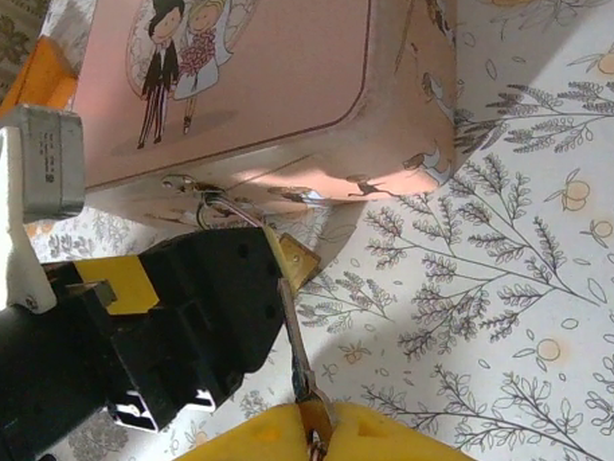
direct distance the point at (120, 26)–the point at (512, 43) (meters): 0.247
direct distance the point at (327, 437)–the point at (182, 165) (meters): 0.207
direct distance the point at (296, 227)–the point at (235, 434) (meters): 0.244
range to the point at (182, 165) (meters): 0.264
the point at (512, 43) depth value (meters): 0.265
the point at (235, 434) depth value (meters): 0.079
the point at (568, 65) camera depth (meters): 0.244
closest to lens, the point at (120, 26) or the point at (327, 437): point at (327, 437)
